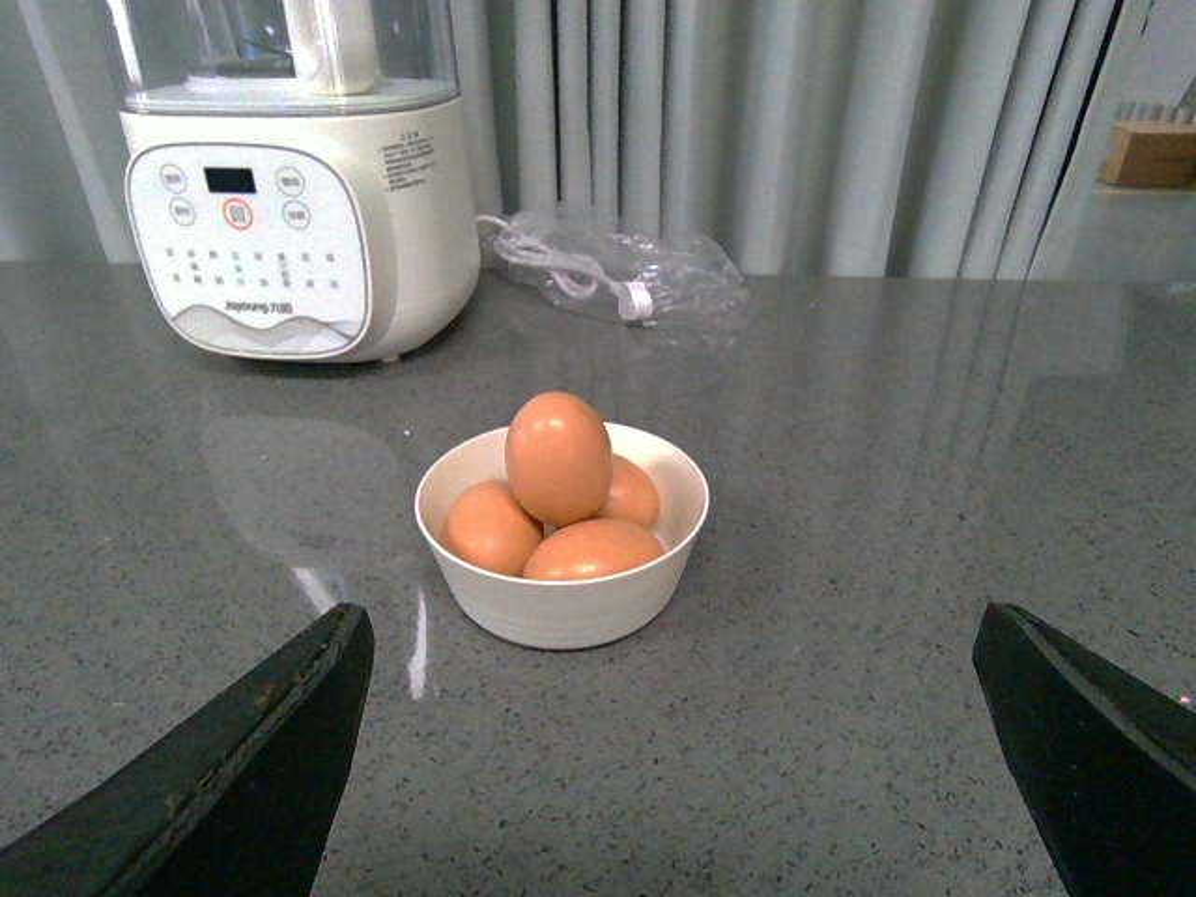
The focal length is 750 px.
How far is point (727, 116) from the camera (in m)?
0.663
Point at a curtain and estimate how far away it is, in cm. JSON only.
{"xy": [841, 131], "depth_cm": 66.1}
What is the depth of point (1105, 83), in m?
0.616
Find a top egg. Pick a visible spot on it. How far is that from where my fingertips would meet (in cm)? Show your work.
Where the fingertips would meet: pixel (657, 625), depth ≈ 10.0 cm
Top egg: pixel (557, 458), depth ≈ 27.8 cm
Ahead = object depth − fingertip depth = 27.8 − 10.0 = 17.8 cm
Right of the fingertips ≈ -2.3 cm
Down from the fingertips ≈ -2.2 cm
Distance = √(ahead² + right² + down²) = √(17.8² + (-2.3)² + (-2.2)²) = 18.1 cm
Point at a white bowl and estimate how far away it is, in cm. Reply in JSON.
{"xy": [563, 606], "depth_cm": 26.2}
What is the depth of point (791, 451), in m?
0.422
